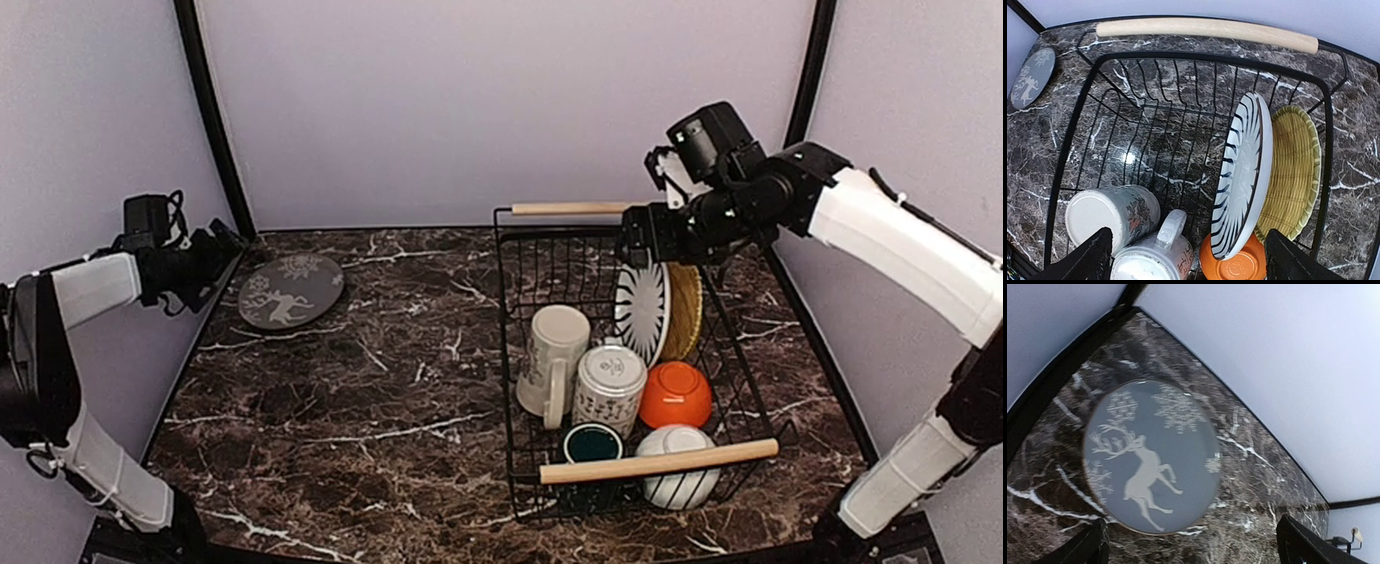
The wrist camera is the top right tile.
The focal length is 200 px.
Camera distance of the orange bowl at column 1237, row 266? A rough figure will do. 221 mm
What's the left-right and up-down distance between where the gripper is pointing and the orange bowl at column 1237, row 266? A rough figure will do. right 65 mm and down 157 mm
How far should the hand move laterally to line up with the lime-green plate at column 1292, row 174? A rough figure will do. right 124 mm
